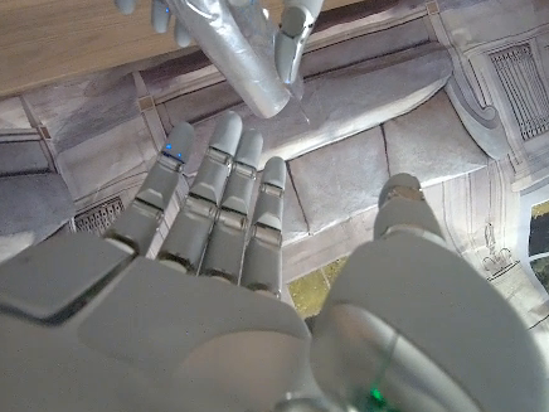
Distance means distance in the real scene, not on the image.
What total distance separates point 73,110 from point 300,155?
1.366ft

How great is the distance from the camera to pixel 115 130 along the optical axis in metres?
0.482

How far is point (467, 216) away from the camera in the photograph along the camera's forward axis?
61.5 centimetres

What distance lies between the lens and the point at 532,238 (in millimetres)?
636

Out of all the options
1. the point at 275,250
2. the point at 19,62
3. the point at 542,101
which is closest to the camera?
the point at 275,250

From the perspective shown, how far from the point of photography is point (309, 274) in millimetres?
547

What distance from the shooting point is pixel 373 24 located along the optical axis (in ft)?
1.906

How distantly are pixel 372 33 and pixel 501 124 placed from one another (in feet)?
1.020

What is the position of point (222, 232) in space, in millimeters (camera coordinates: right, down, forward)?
(-24, 11, 126)

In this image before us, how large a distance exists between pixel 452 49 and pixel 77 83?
72.4 cm

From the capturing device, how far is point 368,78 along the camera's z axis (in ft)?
1.807

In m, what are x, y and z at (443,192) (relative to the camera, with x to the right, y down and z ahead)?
(0.342, -0.025, 0.598)

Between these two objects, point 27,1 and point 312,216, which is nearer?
point 27,1

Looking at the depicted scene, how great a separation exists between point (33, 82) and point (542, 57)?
0.994 metres

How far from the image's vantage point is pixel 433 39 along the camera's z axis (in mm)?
598

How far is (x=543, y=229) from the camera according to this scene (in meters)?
0.630

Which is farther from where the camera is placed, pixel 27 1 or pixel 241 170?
pixel 27 1

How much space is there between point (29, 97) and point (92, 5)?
0.752 feet

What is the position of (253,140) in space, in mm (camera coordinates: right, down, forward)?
(-12, -34, 157)

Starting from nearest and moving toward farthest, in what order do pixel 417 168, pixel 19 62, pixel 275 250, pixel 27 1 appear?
1. pixel 275 250
2. pixel 27 1
3. pixel 19 62
4. pixel 417 168

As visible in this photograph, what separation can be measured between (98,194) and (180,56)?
277 mm

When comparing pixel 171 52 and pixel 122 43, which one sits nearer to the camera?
pixel 122 43

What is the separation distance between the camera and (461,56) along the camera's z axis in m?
0.602
